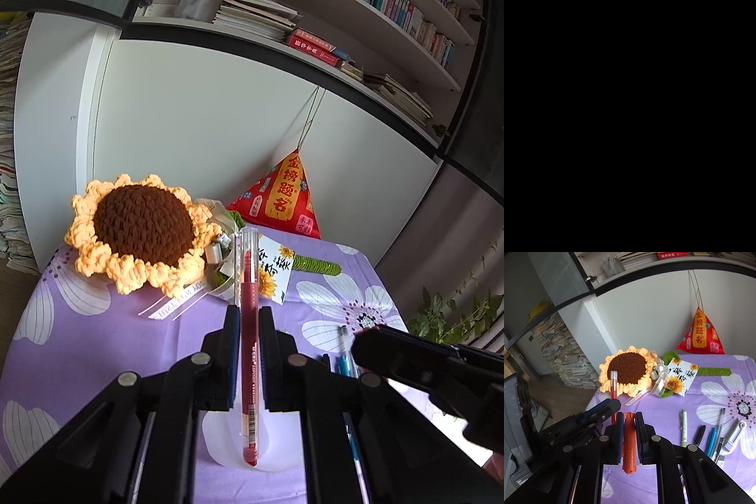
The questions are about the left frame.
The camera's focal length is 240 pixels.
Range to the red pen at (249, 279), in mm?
It's about 127 mm away.
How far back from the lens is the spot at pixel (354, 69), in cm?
That's 49.0 cm.
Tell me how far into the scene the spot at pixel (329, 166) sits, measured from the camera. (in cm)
The camera is 60.7 cm from the spot at pixel (329, 166).
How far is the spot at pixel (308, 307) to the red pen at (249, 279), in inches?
I'd say 9.3 in.
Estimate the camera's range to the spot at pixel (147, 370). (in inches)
The depth is 7.6 in.
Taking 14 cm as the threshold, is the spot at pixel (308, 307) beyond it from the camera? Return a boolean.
true
